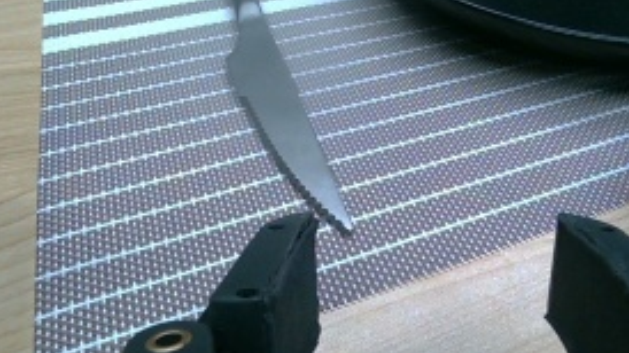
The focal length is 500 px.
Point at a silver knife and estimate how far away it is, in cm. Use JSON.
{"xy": [258, 72], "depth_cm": 19.0}
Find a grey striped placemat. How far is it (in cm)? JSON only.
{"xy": [480, 136], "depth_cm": 17.3}
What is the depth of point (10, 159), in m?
0.159
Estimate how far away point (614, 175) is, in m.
0.164
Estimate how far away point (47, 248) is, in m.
0.137
